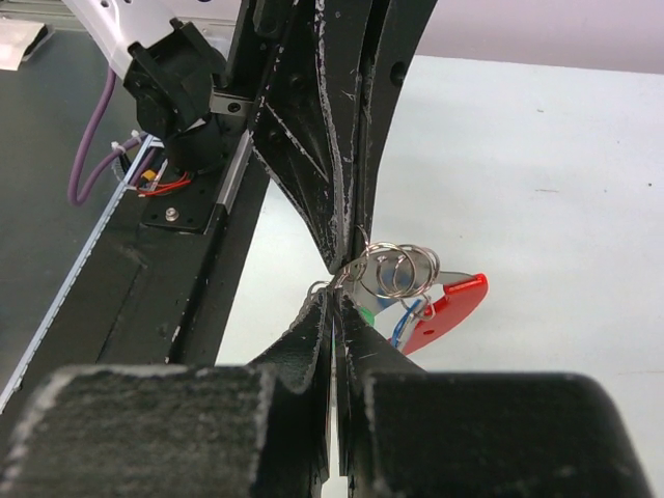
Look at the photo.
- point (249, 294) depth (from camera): 388 mm
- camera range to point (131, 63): 346 mm
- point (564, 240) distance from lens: 428 mm
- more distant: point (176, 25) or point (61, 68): point (61, 68)
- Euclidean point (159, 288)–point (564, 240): 416 mm
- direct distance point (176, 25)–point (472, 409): 418 mm
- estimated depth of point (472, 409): 32 mm
